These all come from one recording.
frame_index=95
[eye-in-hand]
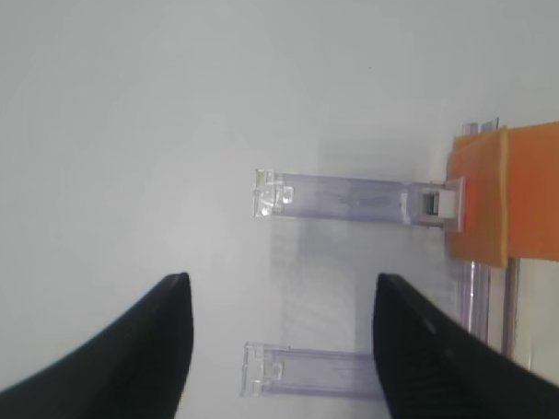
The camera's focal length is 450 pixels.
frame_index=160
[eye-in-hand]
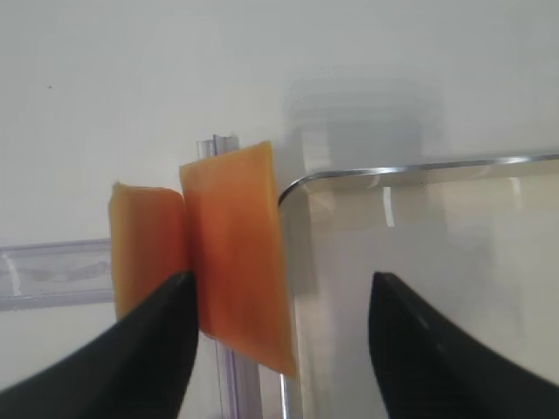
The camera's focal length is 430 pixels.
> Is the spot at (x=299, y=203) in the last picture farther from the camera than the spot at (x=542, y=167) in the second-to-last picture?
No
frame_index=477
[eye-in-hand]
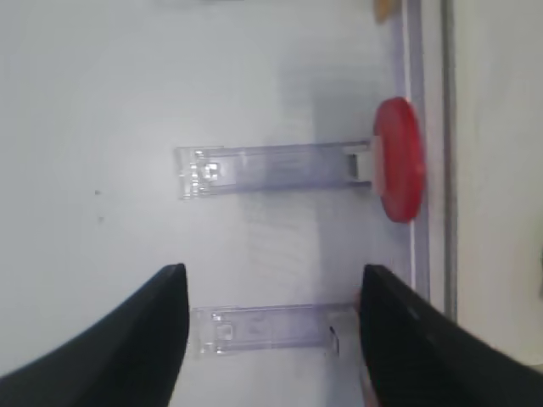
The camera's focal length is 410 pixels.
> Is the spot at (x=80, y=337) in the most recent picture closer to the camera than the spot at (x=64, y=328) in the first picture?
Yes
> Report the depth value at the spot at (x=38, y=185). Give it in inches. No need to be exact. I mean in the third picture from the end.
14
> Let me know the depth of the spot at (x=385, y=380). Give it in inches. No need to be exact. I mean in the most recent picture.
4
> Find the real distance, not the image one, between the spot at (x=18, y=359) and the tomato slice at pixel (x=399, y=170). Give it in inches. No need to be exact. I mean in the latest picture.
13
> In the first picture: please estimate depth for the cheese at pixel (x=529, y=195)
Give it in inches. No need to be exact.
12
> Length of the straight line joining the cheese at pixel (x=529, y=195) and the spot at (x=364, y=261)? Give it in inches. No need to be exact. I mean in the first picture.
5
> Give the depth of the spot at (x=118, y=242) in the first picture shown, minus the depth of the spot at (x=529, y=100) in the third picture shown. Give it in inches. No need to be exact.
2
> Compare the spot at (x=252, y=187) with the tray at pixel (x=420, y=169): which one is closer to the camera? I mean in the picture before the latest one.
spot at (x=252, y=187)
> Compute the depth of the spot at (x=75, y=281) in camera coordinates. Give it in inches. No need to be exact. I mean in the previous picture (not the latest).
9
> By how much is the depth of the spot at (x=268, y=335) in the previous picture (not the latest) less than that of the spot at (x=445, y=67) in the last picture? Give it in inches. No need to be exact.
6
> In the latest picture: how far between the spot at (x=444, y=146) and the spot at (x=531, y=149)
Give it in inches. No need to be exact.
3
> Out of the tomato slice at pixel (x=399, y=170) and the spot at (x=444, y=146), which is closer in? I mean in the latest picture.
tomato slice at pixel (x=399, y=170)
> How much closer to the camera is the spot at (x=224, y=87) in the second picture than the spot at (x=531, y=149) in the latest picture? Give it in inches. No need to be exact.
3
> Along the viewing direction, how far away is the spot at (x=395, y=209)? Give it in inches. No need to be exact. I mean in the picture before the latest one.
9
